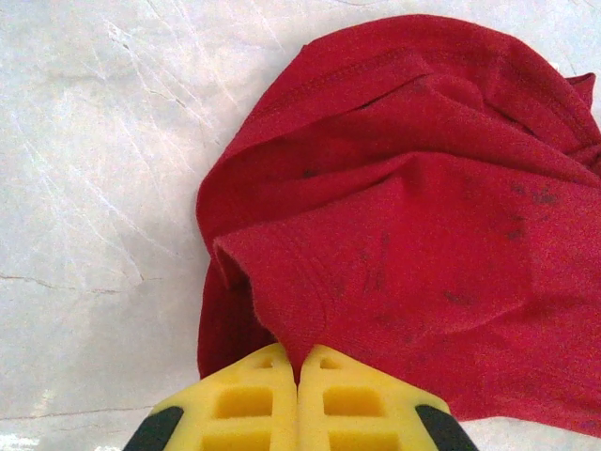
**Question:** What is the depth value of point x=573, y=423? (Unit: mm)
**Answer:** approx. 222 millimetres

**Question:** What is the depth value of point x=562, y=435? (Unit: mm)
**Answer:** approx. 239 millimetres

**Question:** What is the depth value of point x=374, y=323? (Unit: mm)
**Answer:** approx. 172 millimetres

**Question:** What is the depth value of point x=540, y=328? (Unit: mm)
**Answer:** approx. 208 millimetres

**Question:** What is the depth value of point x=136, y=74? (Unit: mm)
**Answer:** approx. 160 millimetres

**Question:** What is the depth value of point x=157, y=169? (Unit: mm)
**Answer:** approx. 161 millimetres

